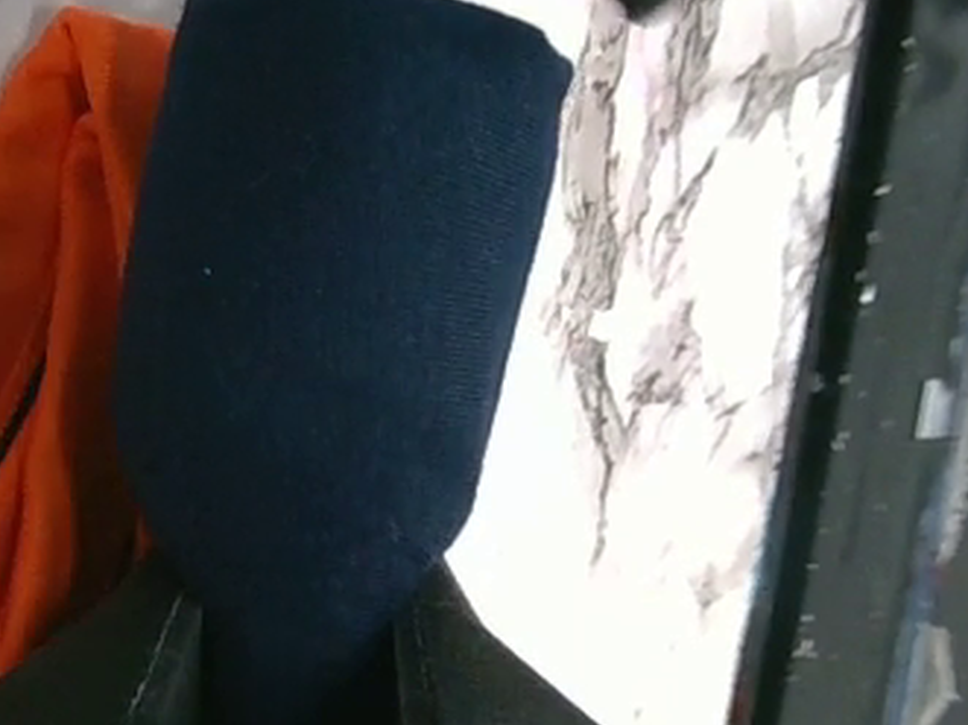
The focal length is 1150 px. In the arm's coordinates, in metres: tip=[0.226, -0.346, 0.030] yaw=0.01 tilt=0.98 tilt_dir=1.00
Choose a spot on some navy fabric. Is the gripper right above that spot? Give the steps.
Navy fabric: at (346, 171)
Spot straight below the gripper: (237, 539)
Gap right in the image ≈ -0.021 m (measured parallel to the ground, though from here the point appears right of the landing spot)
Gap up in the image ≈ 0.046 m
Image right, in the arm's axes = (cos(yaw), sin(yaw)) = (cos(0.01), sin(0.01)) = (1.000, 0.010)
Image up, in the arm's axes = (-sin(yaw), cos(yaw)) = (-0.010, 1.000)
Move = gap right × image right + gap up × image up = -0.021 × (1.000, 0.010) + 0.046 × (-0.010, 1.000) = (-0.021, 0.046) m
New position = tip + move = (0.226, -0.346) + (-0.021, 0.046) = (0.205, -0.300) m
Length of the move = √((-0.021)² + 0.046²) = 0.051 m
Lined up (within 0.02 m)? 0.051 ≥ 0.02, so no
